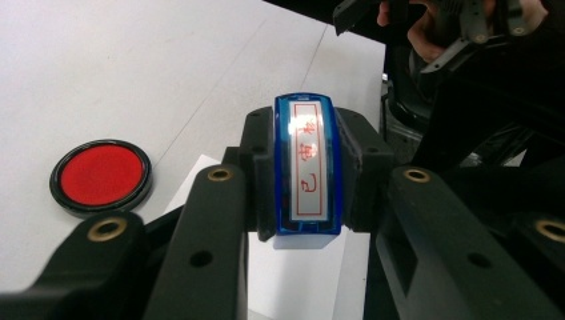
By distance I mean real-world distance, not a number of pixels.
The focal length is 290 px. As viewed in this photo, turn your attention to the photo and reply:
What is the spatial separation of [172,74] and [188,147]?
10.8 centimetres

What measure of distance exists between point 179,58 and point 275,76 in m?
0.12

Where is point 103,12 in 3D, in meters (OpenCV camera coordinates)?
(-0.227, -0.187, 0.364)

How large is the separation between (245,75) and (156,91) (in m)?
0.11

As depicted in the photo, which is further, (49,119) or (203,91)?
(203,91)

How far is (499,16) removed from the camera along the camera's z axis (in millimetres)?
211

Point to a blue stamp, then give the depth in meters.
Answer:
(307, 171), 0.097 meters

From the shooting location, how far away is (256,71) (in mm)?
366

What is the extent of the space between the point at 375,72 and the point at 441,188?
39.5 cm

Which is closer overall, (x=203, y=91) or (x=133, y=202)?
(x=133, y=202)

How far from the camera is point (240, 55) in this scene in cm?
37.8

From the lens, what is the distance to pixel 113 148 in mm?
238

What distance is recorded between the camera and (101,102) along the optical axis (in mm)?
279

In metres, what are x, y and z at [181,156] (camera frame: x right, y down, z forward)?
(-0.092, -0.003, 0.263)

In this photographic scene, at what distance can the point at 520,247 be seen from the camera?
6.3cm

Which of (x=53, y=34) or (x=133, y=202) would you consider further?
(x=53, y=34)

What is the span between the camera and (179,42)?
365 mm

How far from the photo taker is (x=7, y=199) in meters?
0.21
